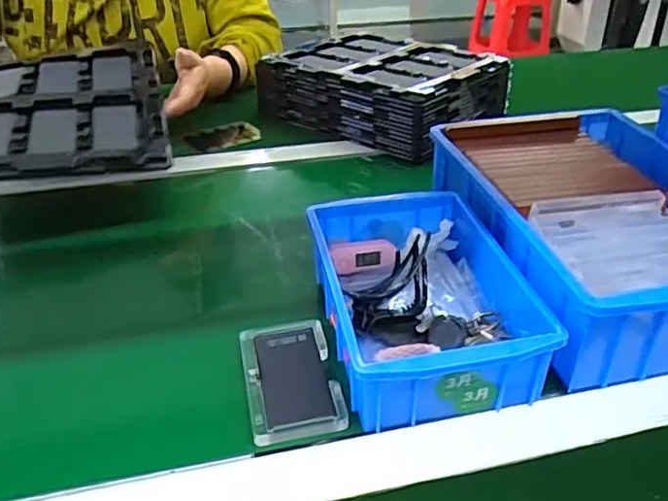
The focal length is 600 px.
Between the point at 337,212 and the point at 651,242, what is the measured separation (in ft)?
0.782

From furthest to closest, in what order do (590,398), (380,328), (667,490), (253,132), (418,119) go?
1. (253,132)
2. (418,119)
3. (590,398)
4. (380,328)
5. (667,490)

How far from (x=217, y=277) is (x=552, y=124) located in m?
0.746

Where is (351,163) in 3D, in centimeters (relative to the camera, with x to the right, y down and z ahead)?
(2.4, -11.6, 81.0)

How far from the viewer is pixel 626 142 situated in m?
0.590

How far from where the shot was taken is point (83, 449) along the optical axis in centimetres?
75.7

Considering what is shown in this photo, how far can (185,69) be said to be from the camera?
0.755m

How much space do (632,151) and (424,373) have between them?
0.371 m

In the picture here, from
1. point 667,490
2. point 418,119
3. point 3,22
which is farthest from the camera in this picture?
point 3,22

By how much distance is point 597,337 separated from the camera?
0.372 metres

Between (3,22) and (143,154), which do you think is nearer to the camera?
(143,154)

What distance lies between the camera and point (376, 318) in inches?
17.14

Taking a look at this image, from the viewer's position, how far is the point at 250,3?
988 millimetres

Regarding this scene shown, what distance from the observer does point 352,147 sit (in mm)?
761

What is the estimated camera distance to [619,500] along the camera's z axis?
33.6 cm

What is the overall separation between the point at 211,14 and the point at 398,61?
0.369 metres

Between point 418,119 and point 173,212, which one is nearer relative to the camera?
point 418,119

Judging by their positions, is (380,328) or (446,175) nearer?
(380,328)

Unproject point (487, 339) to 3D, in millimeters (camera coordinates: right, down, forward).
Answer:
(108, 62, 420)

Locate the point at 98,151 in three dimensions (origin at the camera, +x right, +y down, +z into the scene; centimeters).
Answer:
(-23.3, -9.8, 60.6)

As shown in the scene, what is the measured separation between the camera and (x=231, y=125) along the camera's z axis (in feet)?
2.655

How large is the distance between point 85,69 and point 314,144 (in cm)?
28.5

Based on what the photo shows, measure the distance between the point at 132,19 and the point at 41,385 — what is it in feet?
1.862
